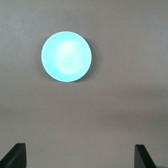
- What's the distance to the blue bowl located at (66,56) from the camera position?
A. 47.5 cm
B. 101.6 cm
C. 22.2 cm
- A. 47.5 cm
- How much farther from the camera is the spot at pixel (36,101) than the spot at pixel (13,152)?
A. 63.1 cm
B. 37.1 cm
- B. 37.1 cm
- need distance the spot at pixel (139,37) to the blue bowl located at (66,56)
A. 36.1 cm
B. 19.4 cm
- B. 19.4 cm
